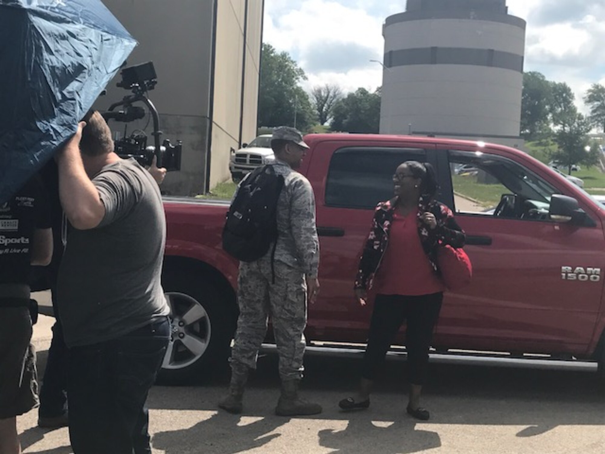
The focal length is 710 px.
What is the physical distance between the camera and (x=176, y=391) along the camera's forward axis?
523 cm

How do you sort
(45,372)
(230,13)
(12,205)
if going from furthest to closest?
(230,13)
(45,372)
(12,205)

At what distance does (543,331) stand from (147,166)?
3142 millimetres

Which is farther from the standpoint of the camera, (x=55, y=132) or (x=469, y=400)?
(x=469, y=400)

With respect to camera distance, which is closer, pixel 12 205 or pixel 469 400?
pixel 12 205

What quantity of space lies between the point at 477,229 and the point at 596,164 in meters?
71.6

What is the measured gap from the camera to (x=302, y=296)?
469 cm

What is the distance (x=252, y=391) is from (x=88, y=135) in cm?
322

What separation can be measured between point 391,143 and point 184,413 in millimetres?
2482

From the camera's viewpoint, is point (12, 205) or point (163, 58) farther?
point (163, 58)

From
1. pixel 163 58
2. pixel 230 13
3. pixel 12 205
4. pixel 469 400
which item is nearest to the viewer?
pixel 12 205

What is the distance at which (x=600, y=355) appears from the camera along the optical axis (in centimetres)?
527

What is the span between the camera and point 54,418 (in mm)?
4430

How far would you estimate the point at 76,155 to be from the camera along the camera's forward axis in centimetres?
239

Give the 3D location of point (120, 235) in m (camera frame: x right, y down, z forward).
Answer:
(-0.65, 0.03, 2.57)

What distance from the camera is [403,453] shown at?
429 cm

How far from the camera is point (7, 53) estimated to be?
2320 mm

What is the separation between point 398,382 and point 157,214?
3.57 metres

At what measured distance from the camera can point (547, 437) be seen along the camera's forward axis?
4602mm

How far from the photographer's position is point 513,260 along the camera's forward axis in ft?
16.8

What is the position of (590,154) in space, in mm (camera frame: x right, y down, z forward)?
(25857, -6509, 64188)

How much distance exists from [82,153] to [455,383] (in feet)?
13.4

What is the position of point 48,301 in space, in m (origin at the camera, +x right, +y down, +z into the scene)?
(-1.88, 0.55, 5.27)
